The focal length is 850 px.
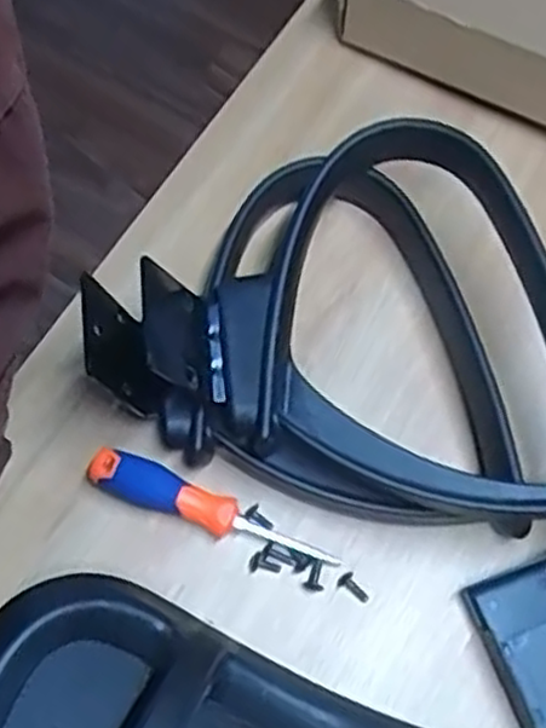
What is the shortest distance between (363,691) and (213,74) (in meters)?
1.46

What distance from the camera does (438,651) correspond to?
583 millimetres

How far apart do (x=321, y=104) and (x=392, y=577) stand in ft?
1.24

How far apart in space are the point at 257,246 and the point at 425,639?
1.094 ft

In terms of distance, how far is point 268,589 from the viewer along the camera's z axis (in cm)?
59.5

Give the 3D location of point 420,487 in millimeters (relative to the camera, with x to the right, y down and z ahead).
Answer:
(98, 82, 563)

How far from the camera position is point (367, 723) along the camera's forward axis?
536 millimetres

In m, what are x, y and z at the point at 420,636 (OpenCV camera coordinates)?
(0.102, 0.189, 0.586)

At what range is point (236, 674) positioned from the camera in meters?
0.54

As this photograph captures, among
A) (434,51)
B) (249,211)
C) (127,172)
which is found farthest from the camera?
(127,172)

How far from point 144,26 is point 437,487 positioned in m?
1.57

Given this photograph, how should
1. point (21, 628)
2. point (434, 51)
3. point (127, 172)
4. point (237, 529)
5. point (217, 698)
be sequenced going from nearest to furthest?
point (21, 628) < point (217, 698) < point (237, 529) < point (434, 51) < point (127, 172)

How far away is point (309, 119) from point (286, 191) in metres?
0.08

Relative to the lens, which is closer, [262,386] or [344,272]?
[262,386]

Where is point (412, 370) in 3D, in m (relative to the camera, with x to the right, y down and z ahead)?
(0.108, 0.005, 0.662)

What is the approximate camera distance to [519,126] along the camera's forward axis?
74.7 cm

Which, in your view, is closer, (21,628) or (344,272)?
(21,628)

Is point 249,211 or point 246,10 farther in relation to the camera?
point 246,10

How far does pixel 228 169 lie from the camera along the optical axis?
73.8cm

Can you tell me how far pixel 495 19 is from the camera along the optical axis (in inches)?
27.12

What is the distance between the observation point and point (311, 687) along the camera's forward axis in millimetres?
561

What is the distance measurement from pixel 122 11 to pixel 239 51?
317 mm

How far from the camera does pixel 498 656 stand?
56.2 cm
